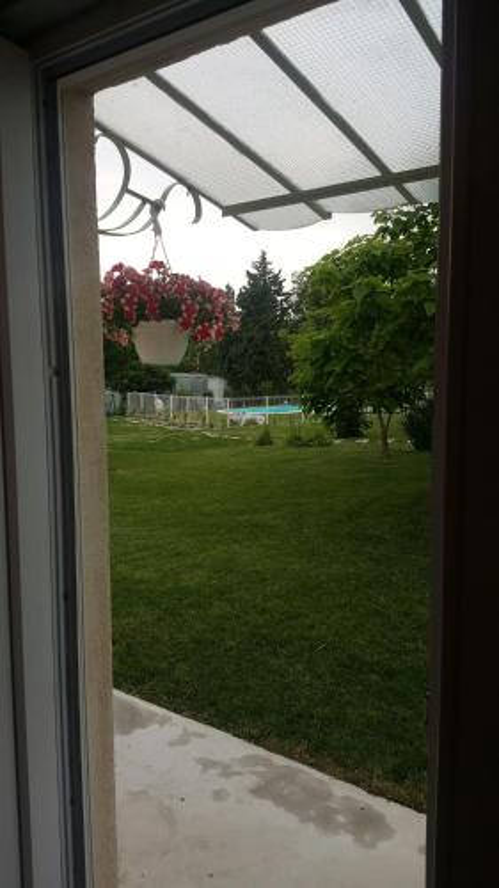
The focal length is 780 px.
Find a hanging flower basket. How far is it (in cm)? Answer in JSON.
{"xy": [164, 311], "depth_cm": 352.4}
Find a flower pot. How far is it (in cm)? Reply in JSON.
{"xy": [160, 341], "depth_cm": 352.6}
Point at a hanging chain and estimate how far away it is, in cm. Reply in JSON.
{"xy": [158, 233], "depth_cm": 343.3}
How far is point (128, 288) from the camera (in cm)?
341.5
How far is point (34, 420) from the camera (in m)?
2.311
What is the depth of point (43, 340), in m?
2.309
